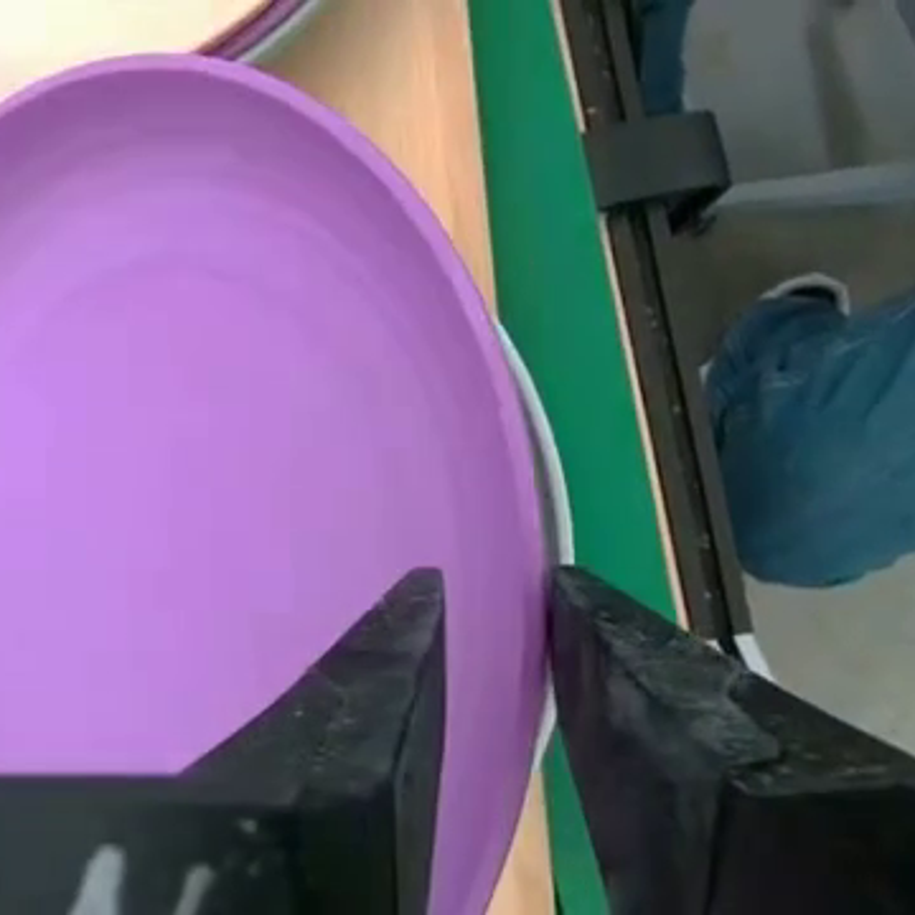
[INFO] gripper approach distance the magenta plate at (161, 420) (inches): 2.7
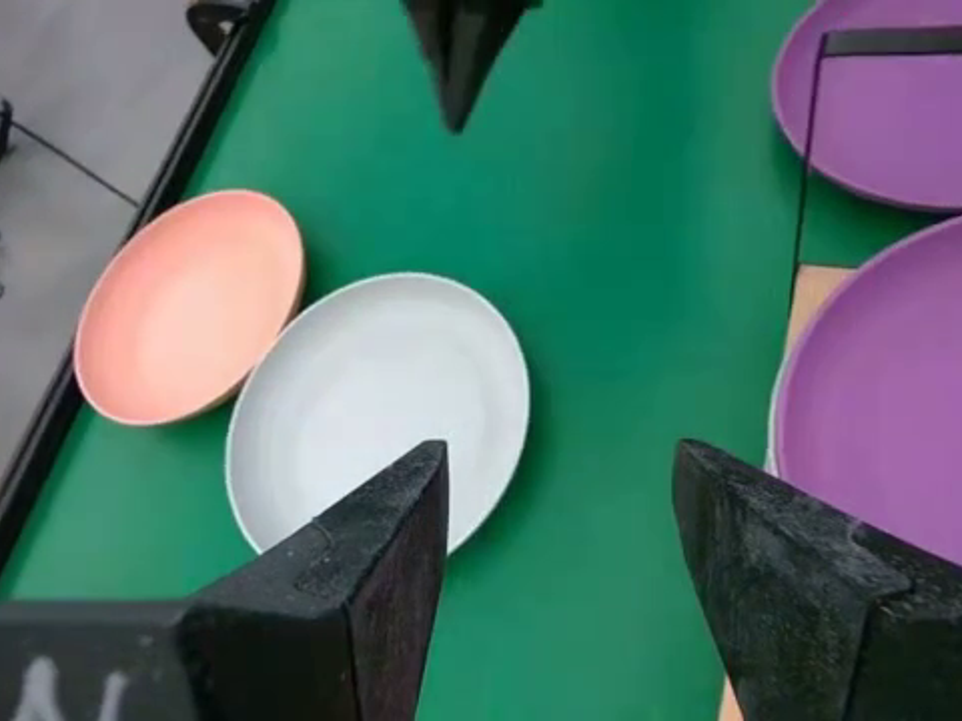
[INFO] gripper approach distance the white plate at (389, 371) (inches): 11.4
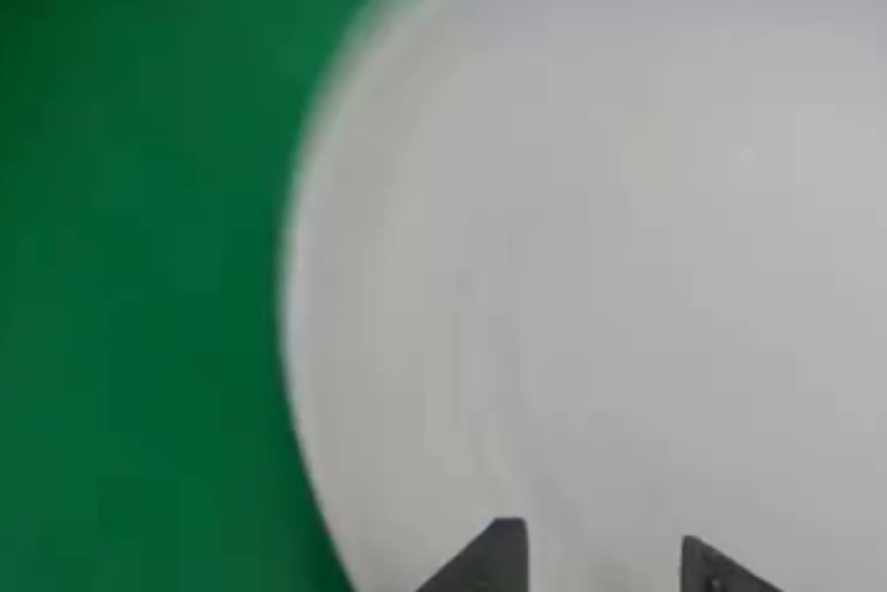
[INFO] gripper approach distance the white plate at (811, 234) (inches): 2.5
